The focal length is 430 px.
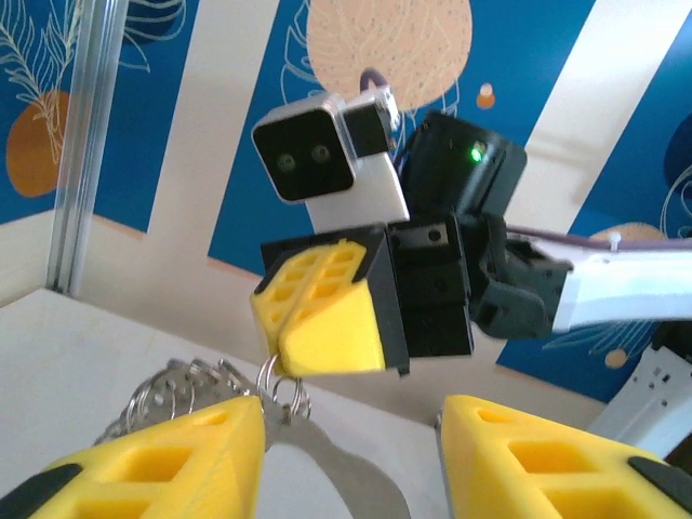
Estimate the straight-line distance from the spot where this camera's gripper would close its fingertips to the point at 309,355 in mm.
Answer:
49

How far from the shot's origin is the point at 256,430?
8.8 cm

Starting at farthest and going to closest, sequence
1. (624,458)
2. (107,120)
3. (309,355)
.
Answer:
(107,120) → (309,355) → (624,458)

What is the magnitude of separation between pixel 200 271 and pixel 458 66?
531mm

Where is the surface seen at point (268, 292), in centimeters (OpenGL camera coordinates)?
(-3.1, -1.3, -16.8)

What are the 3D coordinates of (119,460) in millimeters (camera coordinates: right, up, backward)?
(-36, -32, -66)

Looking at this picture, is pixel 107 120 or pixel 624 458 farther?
pixel 107 120

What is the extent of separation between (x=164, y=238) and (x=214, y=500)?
2.386 feet

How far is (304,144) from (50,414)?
50.2 cm

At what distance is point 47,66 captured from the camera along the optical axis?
1.862 ft

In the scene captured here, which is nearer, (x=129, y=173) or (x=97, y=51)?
(x=97, y=51)

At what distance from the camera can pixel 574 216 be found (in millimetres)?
668

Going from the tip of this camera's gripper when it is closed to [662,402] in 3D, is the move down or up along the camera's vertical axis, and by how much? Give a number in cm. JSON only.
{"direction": "down", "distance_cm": 10.1}

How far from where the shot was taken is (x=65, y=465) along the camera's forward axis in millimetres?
64

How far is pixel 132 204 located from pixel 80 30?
0.261 meters

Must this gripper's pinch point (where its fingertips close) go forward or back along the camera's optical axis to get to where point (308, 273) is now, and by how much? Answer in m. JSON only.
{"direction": "forward", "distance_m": 0.078}

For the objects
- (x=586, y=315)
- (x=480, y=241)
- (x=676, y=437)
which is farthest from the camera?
(x=676, y=437)

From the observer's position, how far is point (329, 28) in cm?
61.2

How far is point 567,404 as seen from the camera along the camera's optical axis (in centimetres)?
76.8

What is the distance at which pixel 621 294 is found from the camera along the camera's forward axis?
12.23 inches

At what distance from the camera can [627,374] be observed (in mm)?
742

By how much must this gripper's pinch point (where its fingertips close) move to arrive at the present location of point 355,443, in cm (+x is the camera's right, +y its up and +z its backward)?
(1.1, -23.8, -53.2)

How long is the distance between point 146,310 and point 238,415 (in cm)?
77.4

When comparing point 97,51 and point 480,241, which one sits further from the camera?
point 97,51

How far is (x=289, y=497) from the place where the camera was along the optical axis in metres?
0.504

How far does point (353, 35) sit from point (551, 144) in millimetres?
337

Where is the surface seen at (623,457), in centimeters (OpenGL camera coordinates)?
(4.2, -3.0, -6.3)
